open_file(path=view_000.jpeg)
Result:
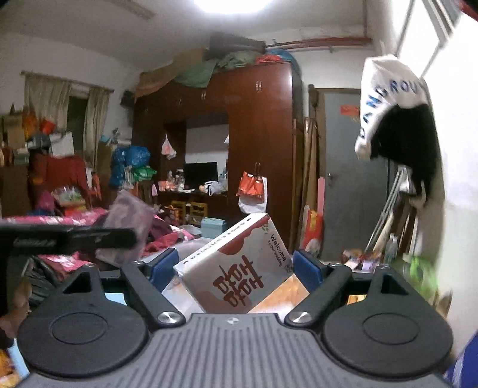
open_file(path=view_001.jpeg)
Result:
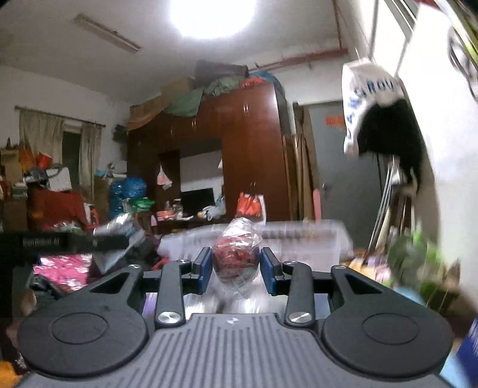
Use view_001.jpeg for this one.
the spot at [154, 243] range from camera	1.21 m
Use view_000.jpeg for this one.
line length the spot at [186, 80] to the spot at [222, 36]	0.82 m
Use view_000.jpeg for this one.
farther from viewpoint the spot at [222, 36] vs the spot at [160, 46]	The spot at [160, 46]
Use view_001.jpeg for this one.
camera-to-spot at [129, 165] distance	3.49 m
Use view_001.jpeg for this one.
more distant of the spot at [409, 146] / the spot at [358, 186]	The spot at [358, 186]
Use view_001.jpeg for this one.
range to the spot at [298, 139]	2.70 m
